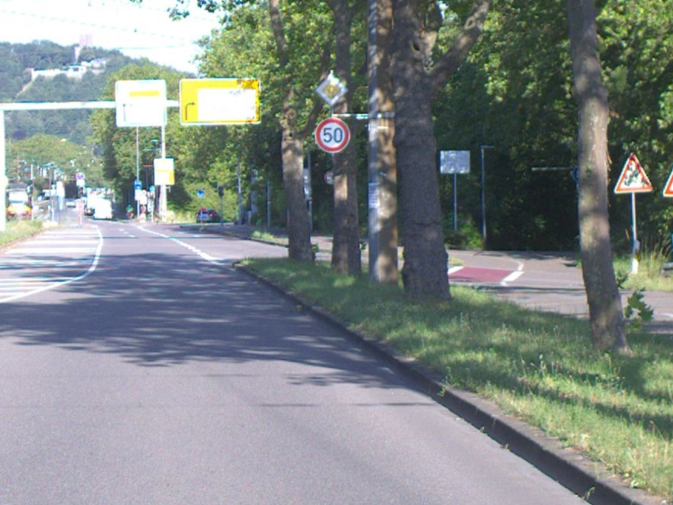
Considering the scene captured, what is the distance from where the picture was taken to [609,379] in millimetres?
20585

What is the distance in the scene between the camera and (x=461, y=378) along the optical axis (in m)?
22.2

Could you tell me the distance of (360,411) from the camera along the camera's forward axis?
20.1 metres

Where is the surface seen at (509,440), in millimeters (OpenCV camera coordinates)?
(1159, 1253, 17941)

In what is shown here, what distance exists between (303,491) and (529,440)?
305cm

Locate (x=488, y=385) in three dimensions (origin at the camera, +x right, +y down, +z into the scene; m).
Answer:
(1.17, 1.02, 20.71)

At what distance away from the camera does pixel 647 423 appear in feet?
53.7

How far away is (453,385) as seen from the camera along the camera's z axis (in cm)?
2189

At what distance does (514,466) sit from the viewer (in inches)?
634

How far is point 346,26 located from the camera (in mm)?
59338

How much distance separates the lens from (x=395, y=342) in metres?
27.9

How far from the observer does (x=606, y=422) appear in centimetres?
1637

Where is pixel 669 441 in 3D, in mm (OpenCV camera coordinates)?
(1888, 1067, 15236)
